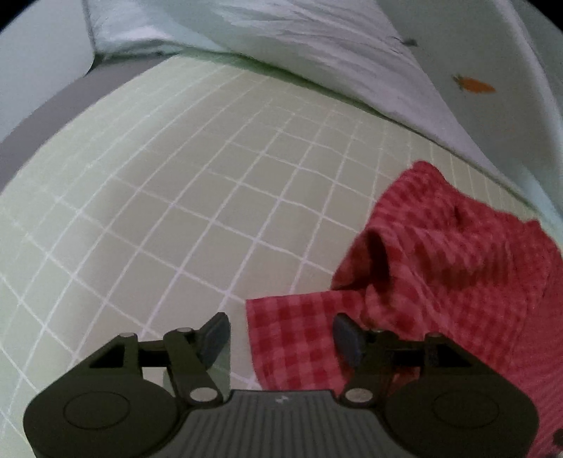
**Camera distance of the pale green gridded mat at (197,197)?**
8.4 inches

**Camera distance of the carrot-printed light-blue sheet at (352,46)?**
10.8 inches

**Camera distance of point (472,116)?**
11.3 inches

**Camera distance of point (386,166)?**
10.7 inches

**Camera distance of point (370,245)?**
6.0 inches

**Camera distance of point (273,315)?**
6.3 inches

